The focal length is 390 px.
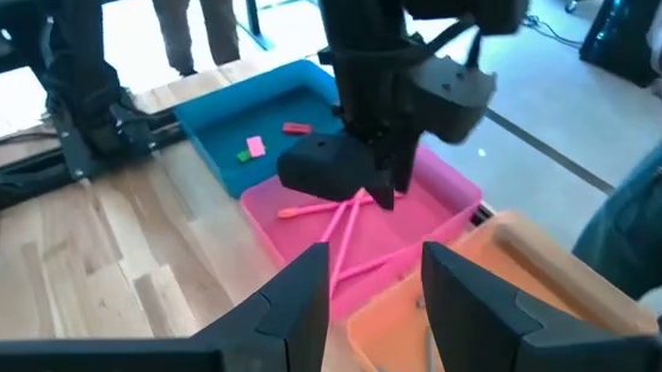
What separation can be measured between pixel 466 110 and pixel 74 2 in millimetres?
438

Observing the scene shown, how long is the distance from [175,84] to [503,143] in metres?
1.67

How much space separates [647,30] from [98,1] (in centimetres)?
276.0

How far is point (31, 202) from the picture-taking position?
568mm

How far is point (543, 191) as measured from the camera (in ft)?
5.60

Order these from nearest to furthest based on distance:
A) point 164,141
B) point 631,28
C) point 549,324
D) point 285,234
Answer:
1. point 549,324
2. point 285,234
3. point 164,141
4. point 631,28

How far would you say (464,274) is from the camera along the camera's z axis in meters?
0.08

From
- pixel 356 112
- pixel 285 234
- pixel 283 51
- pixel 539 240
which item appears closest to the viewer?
pixel 356 112

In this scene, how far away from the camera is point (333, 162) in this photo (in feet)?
0.91

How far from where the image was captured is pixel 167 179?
0.60 metres

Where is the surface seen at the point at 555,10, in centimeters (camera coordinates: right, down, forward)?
(178.9, -140.6, 301.8)

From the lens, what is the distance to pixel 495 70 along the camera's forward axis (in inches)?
95.36

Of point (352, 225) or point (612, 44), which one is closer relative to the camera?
point (352, 225)

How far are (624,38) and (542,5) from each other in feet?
3.30

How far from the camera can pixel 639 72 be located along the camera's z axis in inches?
88.81

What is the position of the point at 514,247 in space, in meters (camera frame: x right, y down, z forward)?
(0.233, 0.078, 0.480)

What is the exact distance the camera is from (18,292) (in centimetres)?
46.8

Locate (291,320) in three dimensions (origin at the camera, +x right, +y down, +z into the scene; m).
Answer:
(-0.006, 0.022, 0.063)

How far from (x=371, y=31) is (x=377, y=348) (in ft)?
1.05

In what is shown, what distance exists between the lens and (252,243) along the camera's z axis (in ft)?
1.69

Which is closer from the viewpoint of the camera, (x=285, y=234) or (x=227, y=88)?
(x=285, y=234)

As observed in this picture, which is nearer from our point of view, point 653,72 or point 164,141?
point 164,141

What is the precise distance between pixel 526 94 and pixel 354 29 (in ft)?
7.55
